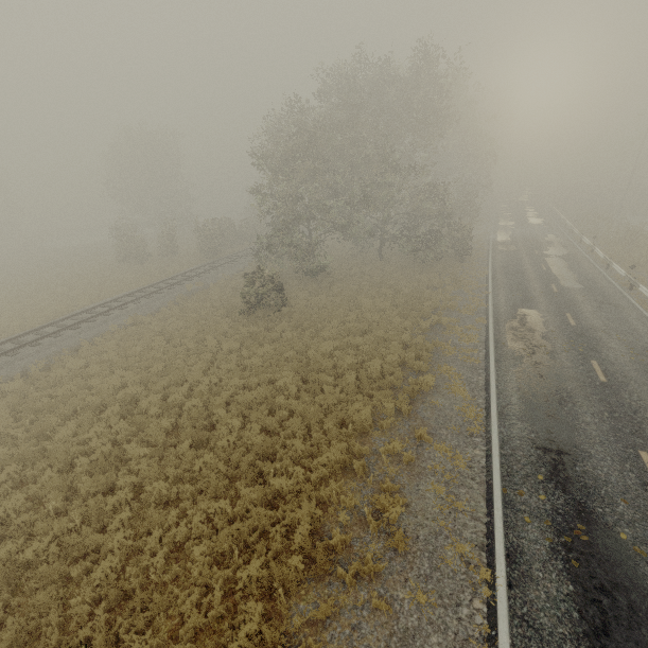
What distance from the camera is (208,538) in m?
8.16

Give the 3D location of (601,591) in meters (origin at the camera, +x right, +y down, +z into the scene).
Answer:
(5.24, 5.04, 6.41)

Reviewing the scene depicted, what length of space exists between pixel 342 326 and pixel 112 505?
40.9 feet

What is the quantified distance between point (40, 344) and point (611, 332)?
27.9 m

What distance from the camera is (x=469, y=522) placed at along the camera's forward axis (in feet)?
26.4

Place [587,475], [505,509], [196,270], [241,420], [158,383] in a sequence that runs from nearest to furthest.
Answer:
[505,509] < [587,475] < [241,420] < [158,383] < [196,270]

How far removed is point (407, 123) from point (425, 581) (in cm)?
2641

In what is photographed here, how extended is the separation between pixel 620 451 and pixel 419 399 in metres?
5.65

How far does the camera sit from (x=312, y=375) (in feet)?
46.4

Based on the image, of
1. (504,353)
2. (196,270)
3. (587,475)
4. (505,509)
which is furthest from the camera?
(196,270)

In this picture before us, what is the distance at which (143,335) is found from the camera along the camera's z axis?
18.6 m

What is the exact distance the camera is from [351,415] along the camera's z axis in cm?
1163

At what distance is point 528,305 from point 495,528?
578 inches

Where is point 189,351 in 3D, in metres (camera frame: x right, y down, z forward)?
(-6.89, 1.41, 17.40)

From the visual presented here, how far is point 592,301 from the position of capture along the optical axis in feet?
62.1

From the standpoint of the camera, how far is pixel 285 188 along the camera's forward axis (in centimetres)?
2289

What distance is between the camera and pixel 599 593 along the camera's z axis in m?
6.39

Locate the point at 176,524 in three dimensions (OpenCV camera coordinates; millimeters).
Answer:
(-3752, 5101, 8700)

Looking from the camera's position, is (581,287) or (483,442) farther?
(581,287)

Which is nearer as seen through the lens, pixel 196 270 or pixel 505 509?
pixel 505 509

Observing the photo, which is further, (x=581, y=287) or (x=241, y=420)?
(x=581, y=287)

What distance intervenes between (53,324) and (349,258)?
2293 cm
